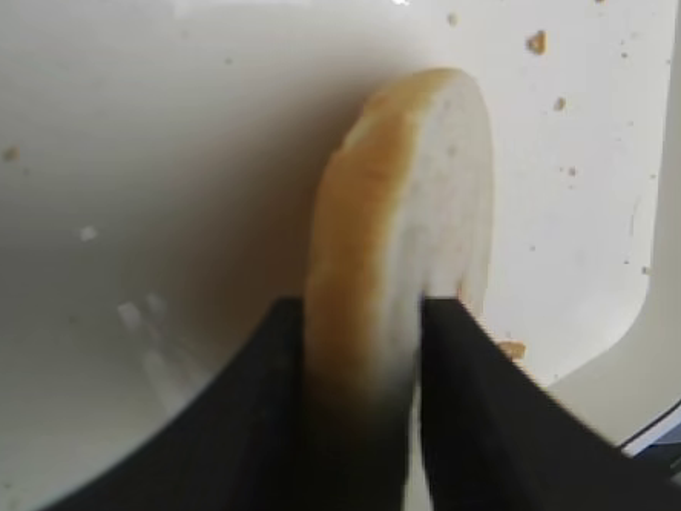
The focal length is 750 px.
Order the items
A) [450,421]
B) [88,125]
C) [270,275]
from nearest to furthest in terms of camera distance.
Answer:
1. [450,421]
2. [88,125]
3. [270,275]

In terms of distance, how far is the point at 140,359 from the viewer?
15.4 cm

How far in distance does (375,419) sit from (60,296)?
68mm

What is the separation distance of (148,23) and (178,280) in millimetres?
50

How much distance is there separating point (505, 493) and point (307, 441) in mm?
39

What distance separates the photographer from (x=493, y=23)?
160mm

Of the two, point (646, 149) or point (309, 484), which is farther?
point (646, 149)

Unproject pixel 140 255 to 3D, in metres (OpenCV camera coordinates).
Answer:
(-0.037, 0.000, 0.142)

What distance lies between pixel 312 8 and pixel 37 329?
7.6cm

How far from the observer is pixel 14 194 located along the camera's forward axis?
0.126 meters

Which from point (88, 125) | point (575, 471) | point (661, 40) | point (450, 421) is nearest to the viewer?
point (575, 471)

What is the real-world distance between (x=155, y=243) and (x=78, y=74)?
35 mm

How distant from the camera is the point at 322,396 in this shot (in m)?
0.100

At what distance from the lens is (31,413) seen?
0.147m

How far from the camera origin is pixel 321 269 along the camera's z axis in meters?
0.097

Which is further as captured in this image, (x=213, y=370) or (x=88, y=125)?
(x=213, y=370)

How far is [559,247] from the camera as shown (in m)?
0.209

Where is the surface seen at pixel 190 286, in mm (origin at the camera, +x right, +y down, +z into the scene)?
(-30, 6, 151)

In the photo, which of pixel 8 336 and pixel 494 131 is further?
pixel 494 131

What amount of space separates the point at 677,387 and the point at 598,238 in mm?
59

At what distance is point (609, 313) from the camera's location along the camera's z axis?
239mm

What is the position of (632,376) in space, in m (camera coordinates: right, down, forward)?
(0.093, 0.038, 0.242)

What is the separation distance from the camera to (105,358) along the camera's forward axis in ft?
0.491
